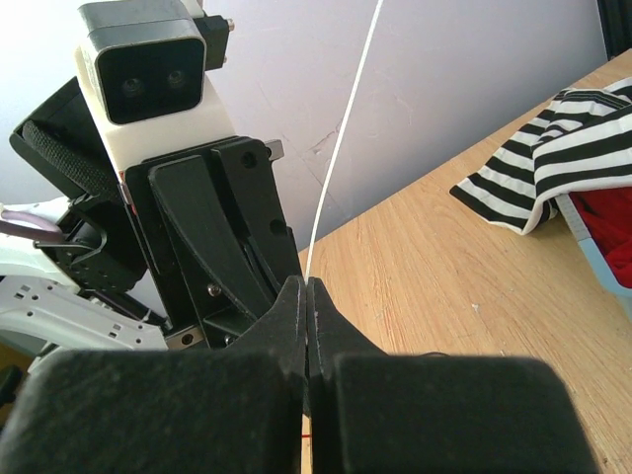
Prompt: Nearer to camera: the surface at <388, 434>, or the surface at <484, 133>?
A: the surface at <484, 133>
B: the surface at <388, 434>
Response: B

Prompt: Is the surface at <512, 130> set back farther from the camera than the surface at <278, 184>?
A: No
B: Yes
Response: A

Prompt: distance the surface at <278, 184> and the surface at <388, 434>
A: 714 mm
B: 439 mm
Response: A

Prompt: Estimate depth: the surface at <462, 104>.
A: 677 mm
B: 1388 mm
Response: A

